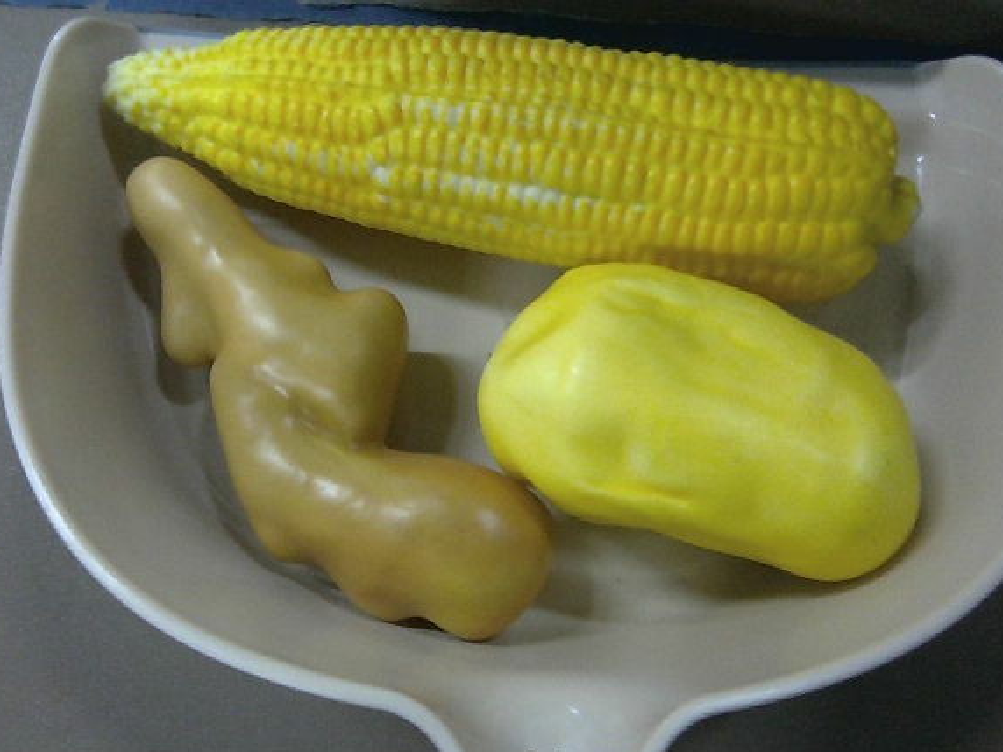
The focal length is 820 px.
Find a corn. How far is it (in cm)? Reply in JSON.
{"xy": [542, 149], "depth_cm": 17.1}
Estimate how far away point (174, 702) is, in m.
0.20
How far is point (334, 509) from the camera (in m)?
0.16
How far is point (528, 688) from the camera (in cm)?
14.9
